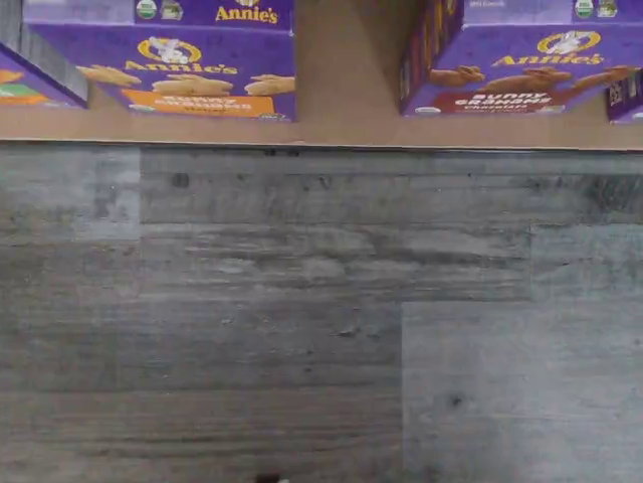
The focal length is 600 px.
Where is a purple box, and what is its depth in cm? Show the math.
Position in the image: (197, 57)
Opposite edges: (70, 60), (294, 60)
Size in the image = 294 − 70 = 224 px
Physical size ≈ 13.4 cm
Depth = focal length × physical size ÷ size in the image = 600 × 13.4 ÷ 224 = 35.9 cm
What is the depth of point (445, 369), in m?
0.582
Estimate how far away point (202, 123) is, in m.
0.505
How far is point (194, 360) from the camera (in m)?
0.571
